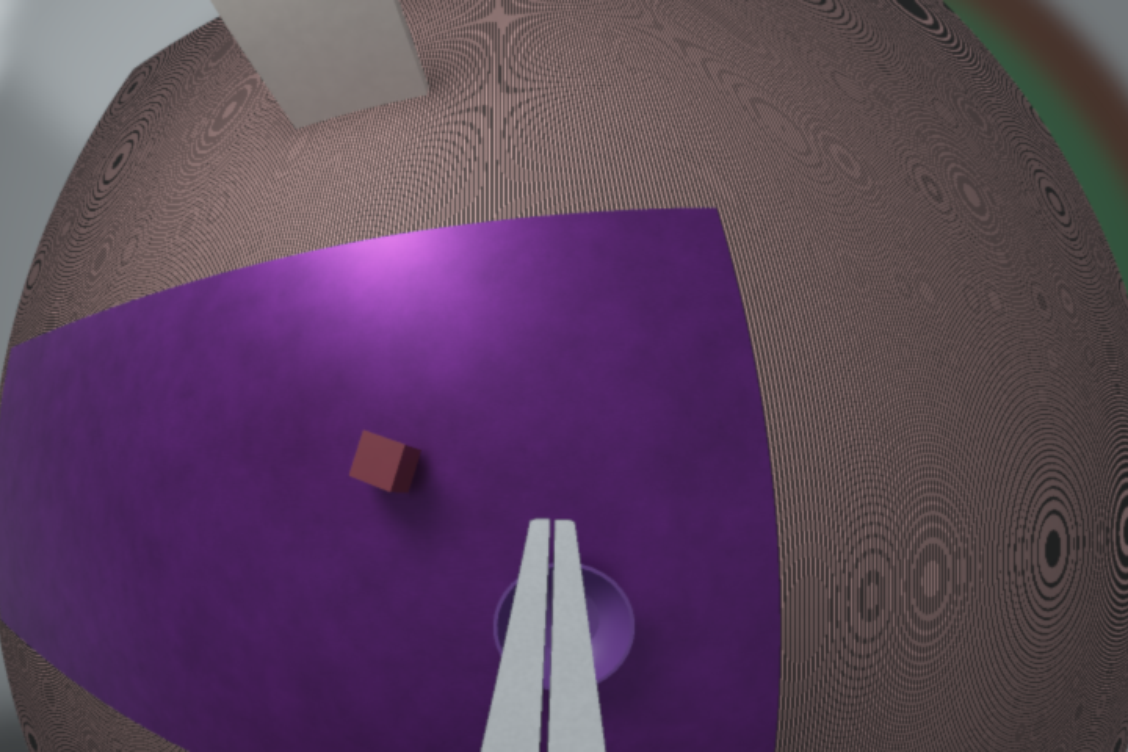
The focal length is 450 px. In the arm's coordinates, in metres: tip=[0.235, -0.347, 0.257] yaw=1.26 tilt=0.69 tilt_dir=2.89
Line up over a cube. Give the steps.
Cube: at (384, 462)
Spot straight below the gripper: (570, 506)
Error right in the picture ≈ -0.152 m
Error up in the picture ≈ 0.028 m
Picture right, in the arm's axes = (cos(yaw), sin(yaw)) = (cos(1.26), sin(1.26)) = (0.306, 0.952)
Picture up, in the arm's axes = (-sin(yaw), cos(yaw)) = (-0.952, 0.306)
Move = error right × picture right + error up × picture up = -0.152 × (0.306, 0.952) + 0.028 × (-0.952, 0.306) = (-0.073, -0.136) m
New position = tip + move = (0.235, -0.347) + (-0.073, -0.136) = (0.162, -0.483) m
Distance to move = √((-0.073)² + (-0.136)²) = 0.154 m
Lined up before the move (within 0.02 m)? 0.154 ≥ 0.02, so no
